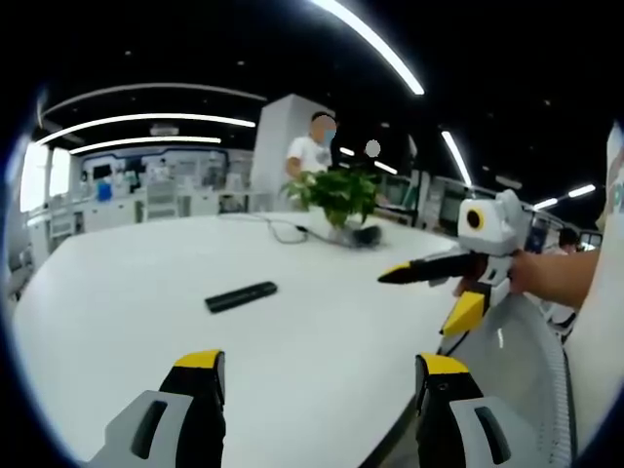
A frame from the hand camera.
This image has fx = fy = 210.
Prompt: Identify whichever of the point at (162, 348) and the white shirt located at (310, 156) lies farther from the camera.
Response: The white shirt located at (310, 156)

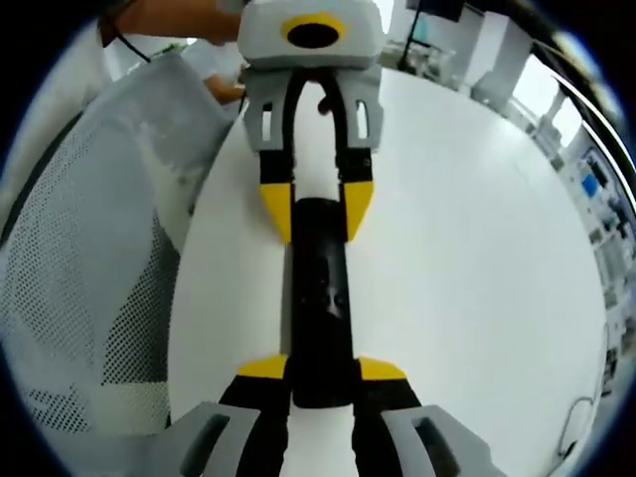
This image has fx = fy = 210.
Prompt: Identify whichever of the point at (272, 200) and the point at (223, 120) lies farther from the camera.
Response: The point at (223, 120)

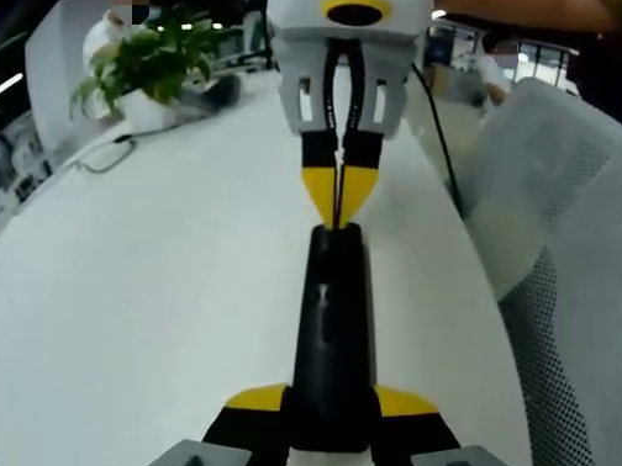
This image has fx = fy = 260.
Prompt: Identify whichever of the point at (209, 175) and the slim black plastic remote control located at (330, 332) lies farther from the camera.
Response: The point at (209, 175)

